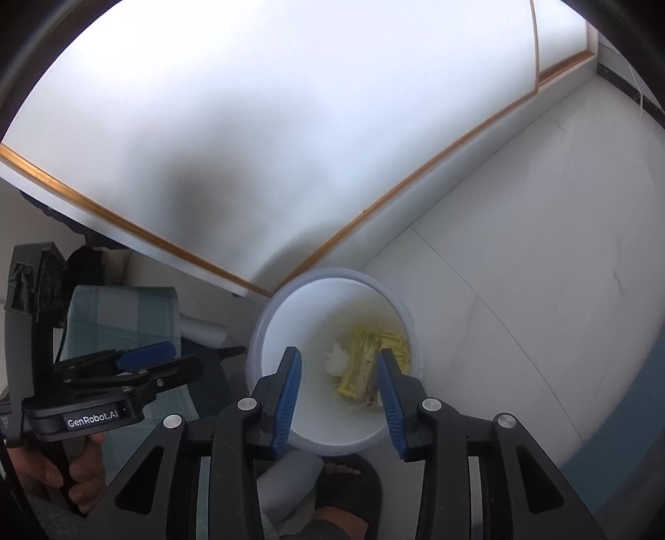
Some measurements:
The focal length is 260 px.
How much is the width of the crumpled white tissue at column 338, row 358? 4.4 centimeters
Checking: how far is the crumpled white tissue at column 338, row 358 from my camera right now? 39.6 centimeters
